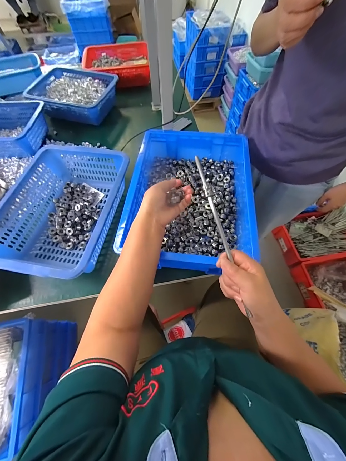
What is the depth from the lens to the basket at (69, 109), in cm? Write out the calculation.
Edge pixels: (26, 89), (114, 105)
Actual span across the view: about 36.9 cm
Span in the image = sqrt((114 - 26)^2 + (105 - 89)^2) = 89 px
Focal length: about 190 px
Depth = focal length * actual span / span in the image = 190 * 36.9 / 89 = 78.8 cm
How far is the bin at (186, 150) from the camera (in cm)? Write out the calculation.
Edge pixels: (113, 245), (259, 245)
Actual span across the view: about 40.6 cm
Span in the image = 259 - 113 = 146 px
Depth = focal length * actual span / span in the image = 190 * 40.6 / 146 = 52.8 cm
